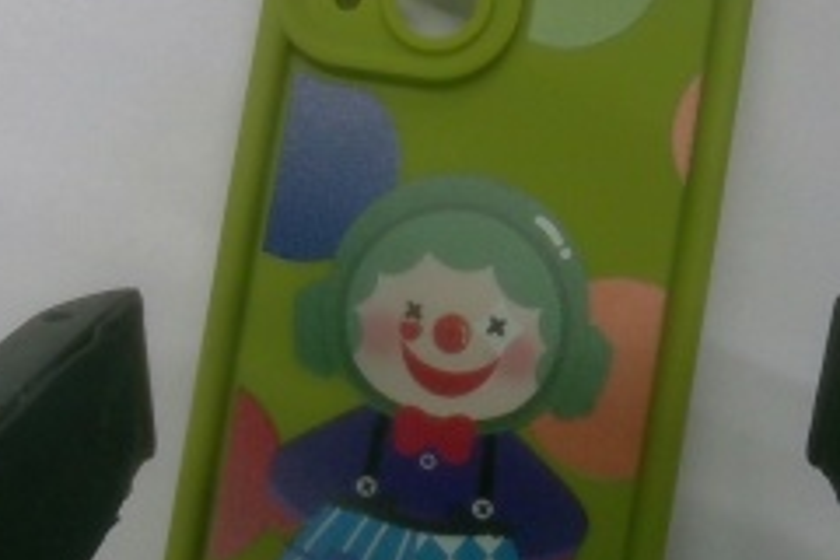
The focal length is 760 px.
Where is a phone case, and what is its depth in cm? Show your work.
Pixel: (428, 484)
Endpoints: (220, 242), (697, 320)
Span in pixels = √((697 − 220)² + (320 − 242)²) = 483 px
True span ≈ 7.5 cm
Depth = focal length × true span ÷ span in pixels = 760 × 7.5 ÷ 483 = 11.8 cm
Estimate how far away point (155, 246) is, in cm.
13.6
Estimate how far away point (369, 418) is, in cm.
11.9
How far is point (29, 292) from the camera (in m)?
0.137
